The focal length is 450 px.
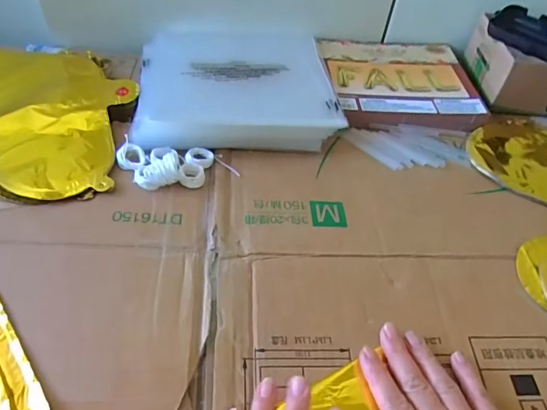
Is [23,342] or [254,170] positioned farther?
[254,170]

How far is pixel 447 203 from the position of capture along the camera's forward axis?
1.504 feet

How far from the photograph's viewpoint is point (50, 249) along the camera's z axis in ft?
1.258

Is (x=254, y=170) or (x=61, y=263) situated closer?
(x=61, y=263)

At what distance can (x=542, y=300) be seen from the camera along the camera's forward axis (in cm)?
39.1

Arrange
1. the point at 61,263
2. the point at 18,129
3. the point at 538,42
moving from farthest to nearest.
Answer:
the point at 538,42
the point at 18,129
the point at 61,263

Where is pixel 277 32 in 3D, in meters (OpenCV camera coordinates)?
(0.005, -0.246, 0.639)

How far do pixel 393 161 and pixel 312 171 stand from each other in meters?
0.092

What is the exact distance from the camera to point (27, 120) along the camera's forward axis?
0.483m

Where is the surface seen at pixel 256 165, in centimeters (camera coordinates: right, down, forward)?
(-1.9, -4.2, 47.8)

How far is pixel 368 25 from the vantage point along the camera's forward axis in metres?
0.664

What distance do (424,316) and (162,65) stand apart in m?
0.414

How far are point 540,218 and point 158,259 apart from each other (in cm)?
37.6

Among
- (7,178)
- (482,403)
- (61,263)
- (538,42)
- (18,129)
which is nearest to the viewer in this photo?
(482,403)

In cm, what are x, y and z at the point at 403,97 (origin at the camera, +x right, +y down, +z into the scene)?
(16.0, -13.3, 55.7)

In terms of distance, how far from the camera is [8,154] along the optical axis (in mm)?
440

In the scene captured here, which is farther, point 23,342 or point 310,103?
point 310,103

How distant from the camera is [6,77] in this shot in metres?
0.539

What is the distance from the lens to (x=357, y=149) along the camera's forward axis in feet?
1.650

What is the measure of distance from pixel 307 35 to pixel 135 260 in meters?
0.416

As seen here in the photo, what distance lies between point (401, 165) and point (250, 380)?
0.284 m

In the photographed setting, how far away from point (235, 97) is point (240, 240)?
0.190 metres

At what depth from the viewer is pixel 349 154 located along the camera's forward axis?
0.497 m
